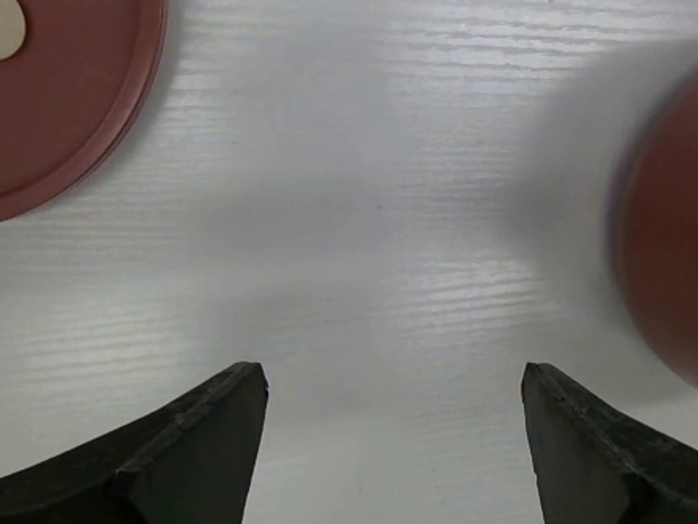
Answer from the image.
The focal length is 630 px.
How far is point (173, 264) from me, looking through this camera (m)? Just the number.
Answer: 0.221
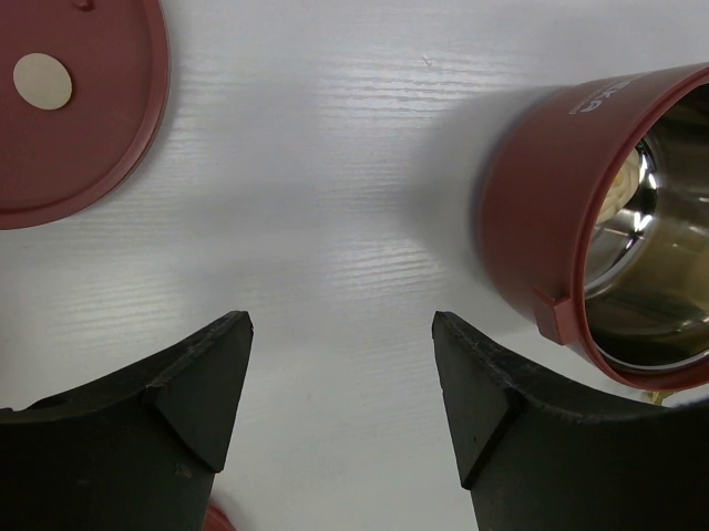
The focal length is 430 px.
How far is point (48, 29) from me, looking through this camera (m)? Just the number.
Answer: 0.169
